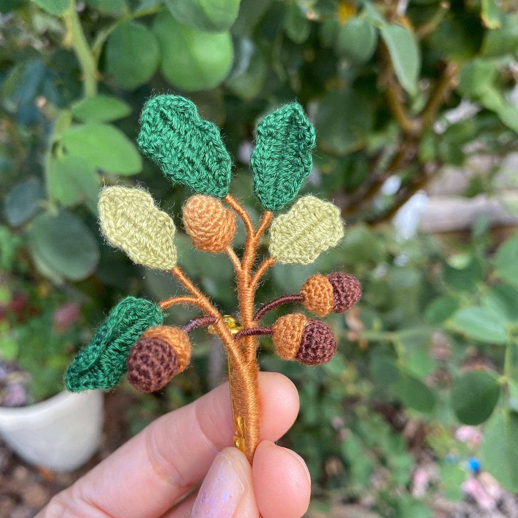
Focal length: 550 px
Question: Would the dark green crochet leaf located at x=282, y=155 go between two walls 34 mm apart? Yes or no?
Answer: yes

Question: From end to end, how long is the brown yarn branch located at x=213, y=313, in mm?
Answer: 29

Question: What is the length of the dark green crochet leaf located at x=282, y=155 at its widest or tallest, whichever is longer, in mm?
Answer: 26

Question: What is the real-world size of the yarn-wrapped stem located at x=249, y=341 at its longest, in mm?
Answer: 64

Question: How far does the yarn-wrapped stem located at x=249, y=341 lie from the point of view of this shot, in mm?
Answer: 142

